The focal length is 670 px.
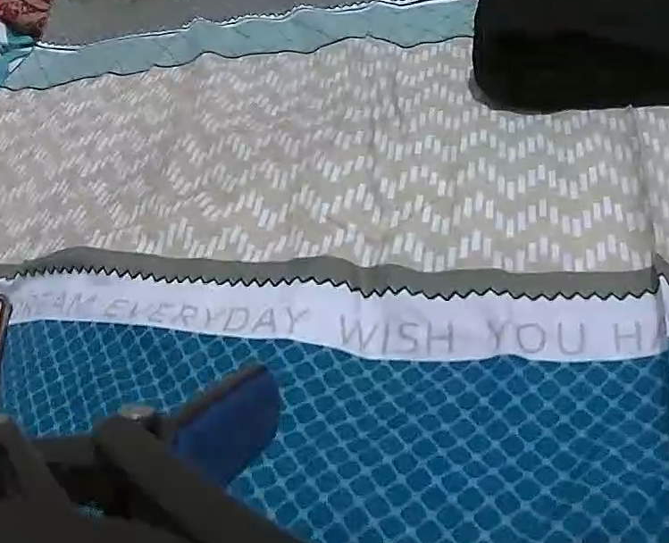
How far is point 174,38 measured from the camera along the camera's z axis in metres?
0.65

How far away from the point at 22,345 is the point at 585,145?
0.39 meters

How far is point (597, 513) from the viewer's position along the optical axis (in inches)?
9.25

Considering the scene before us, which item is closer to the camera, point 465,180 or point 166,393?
point 166,393

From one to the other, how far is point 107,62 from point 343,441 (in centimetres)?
52.0

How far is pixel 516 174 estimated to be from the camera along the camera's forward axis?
401mm

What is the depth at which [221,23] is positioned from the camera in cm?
65.1

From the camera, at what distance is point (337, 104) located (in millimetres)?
489

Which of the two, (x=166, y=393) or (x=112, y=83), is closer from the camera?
(x=166, y=393)

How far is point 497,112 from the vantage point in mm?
447

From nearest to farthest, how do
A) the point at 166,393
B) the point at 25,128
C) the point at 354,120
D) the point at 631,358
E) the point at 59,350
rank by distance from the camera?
the point at 631,358 → the point at 166,393 → the point at 59,350 → the point at 354,120 → the point at 25,128

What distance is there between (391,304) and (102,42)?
525 mm

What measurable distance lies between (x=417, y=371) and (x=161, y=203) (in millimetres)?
225

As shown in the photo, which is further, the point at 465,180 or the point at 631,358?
the point at 465,180

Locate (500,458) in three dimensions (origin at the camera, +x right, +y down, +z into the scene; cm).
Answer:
(7.0, 8.3, 27.7)

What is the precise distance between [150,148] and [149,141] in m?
0.01

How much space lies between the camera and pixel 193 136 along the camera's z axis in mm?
504

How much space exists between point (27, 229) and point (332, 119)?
0.839ft

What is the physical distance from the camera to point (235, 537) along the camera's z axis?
71 millimetres

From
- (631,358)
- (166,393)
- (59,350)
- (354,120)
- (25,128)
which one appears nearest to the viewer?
(631,358)

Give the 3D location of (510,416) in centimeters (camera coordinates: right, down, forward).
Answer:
(7.8, 6.7, 29.0)

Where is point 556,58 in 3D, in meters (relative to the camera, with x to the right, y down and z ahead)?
(0.149, -0.147, 0.422)

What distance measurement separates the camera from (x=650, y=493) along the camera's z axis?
0.23 meters
